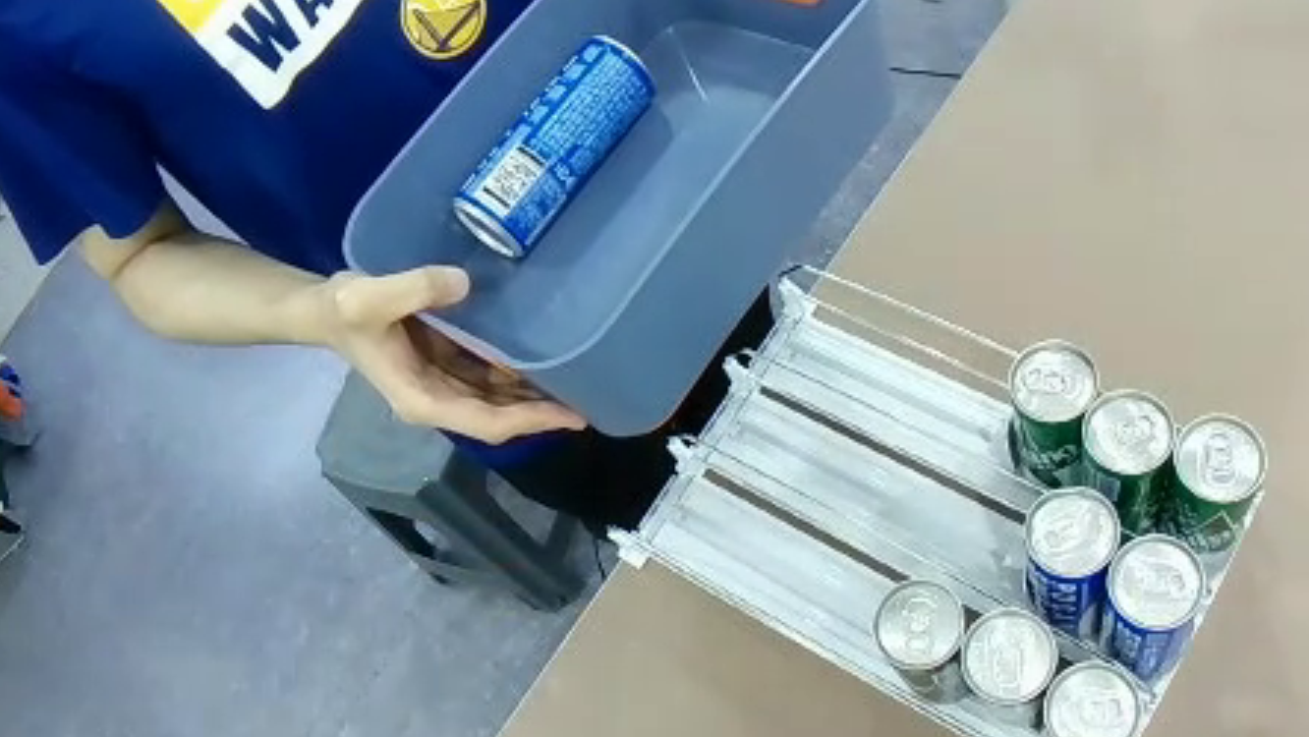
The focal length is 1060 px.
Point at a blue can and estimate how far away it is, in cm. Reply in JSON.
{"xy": [1071, 535], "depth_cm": 54.4}
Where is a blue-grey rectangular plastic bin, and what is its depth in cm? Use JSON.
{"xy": [759, 33], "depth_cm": 60.9}
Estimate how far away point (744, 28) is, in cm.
61.3
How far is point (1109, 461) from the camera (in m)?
0.552
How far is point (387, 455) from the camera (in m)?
1.502
